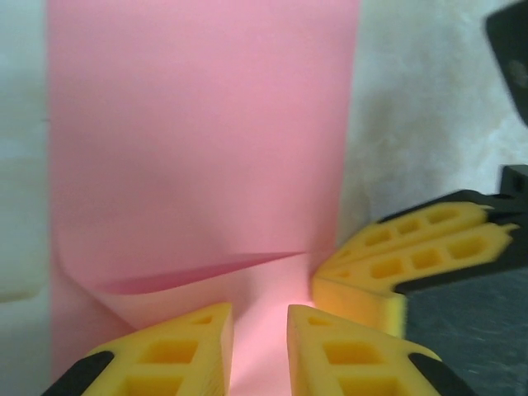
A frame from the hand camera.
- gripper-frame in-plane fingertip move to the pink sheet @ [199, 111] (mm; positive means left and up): [+17, +55]
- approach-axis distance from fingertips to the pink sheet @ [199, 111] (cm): 2
